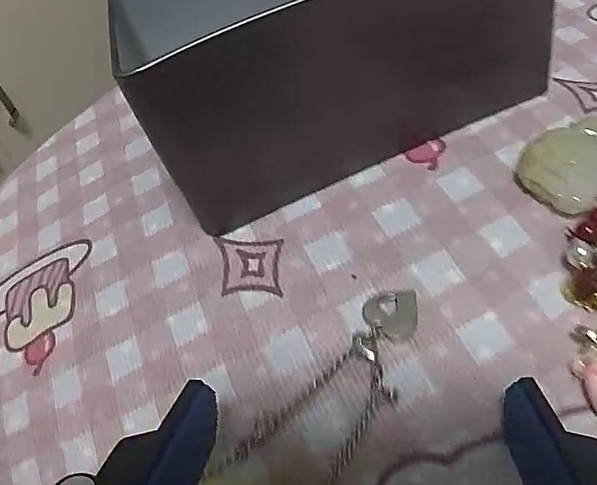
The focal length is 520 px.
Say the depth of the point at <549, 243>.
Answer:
0.142 meters, roughly.
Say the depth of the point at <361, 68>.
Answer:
0.149 meters, roughly.
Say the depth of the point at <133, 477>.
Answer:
0.082 meters, roughly.
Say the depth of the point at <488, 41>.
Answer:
0.156 meters, roughly.
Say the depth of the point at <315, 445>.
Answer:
0.126 meters, roughly.
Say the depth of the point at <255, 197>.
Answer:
0.169 meters, roughly.
